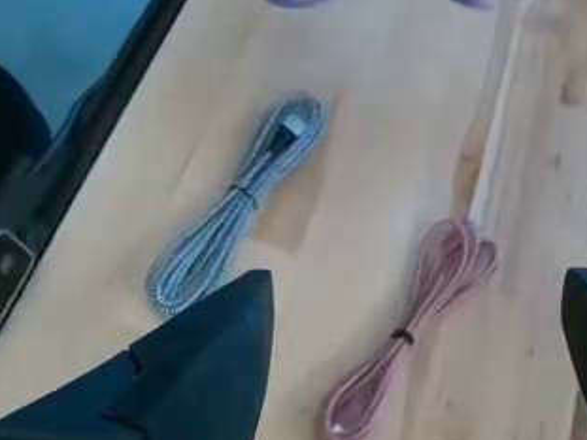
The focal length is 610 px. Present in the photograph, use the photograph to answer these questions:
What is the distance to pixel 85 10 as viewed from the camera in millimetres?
1409

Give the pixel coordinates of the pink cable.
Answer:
(406, 327)

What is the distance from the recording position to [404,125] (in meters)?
0.404

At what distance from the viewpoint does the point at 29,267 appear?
34.6cm

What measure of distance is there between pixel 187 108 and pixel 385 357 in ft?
0.654

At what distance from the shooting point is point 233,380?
85 millimetres

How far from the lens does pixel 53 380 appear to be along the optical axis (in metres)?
0.340

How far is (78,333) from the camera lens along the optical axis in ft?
1.144

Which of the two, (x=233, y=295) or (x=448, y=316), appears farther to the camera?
(x=448, y=316)

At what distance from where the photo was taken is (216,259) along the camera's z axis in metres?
0.357

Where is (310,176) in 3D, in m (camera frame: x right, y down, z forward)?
(0.012, -0.028, 0.388)

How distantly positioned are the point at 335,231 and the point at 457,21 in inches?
7.55

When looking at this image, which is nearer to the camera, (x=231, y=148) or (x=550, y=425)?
(x=550, y=425)

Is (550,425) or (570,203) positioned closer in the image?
(550,425)

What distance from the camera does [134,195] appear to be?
378mm

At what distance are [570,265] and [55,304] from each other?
12.07 inches

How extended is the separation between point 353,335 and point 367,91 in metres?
0.165

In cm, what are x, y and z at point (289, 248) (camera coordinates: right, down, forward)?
(-0.1, 1.7, 37.1)
